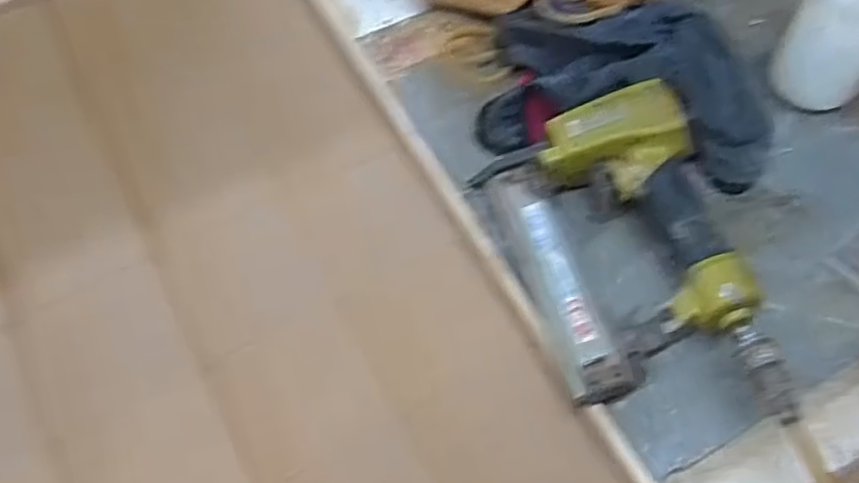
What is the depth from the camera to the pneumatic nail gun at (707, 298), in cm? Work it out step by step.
Opposite edges: (637, 81), (783, 421)
Physical size parallel to the image plane ≈ 22.5 cm
Size in pixels = √((783 - 637)² + (421 - 81)²) = 370 px
Focal length ≈ 720 px
Depth = focal length · physical size / size in pixels = 720 · 22.5 / 370 = 43.8 cm
